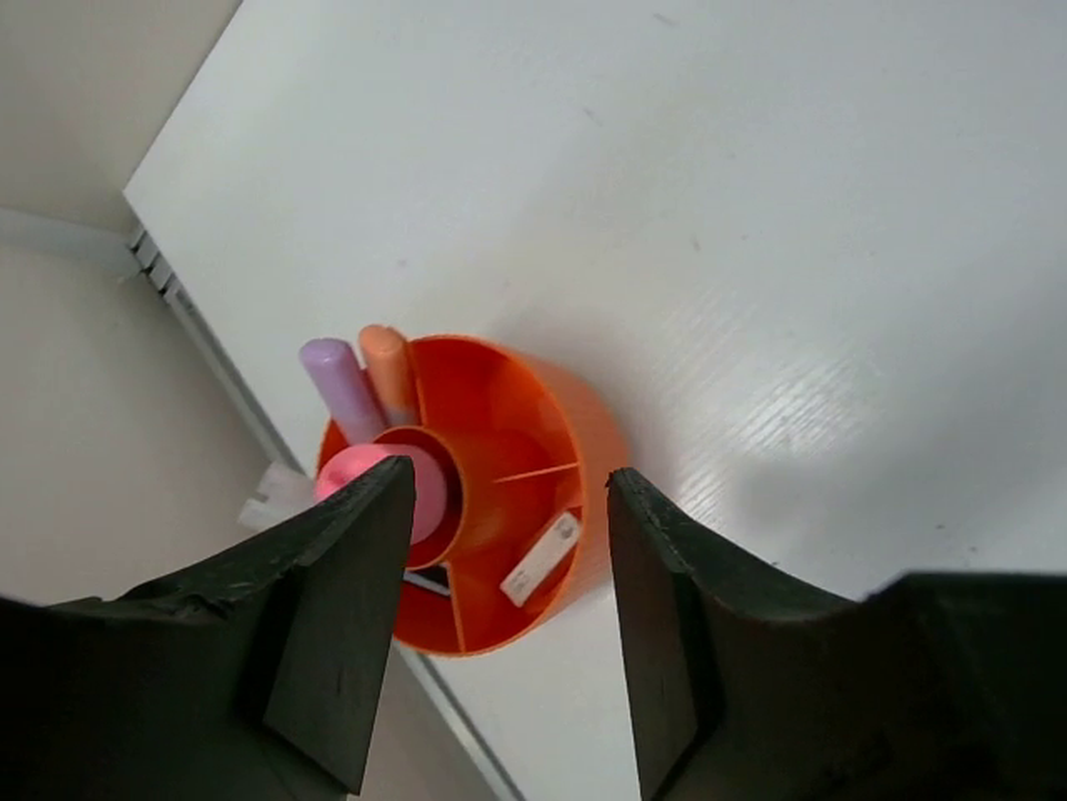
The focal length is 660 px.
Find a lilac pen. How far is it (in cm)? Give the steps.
Location: (330, 362)
Endpoints: (324, 399), (364, 379)
Apparent size = √((364 − 324)² + (399 − 379)²) = 45 px
True size ≈ 2.1 cm
Depth = focal length × true size ÷ apparent size = 660 × 2.1 ÷ 45 = 30.8 cm
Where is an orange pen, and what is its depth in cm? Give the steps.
Location: (384, 346)
Endpoints: (371, 378), (412, 371)
Apparent size = √((412 − 371)² + (378 − 371)²) = 42 px
True size ≈ 1.9 cm
Depth = focal length × true size ÷ apparent size = 660 × 1.9 ÷ 42 = 29.9 cm
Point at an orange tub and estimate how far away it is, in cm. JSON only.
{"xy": [527, 443], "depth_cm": 35.1}
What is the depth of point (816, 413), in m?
0.32
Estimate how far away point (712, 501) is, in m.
0.34
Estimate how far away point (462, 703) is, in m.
0.40
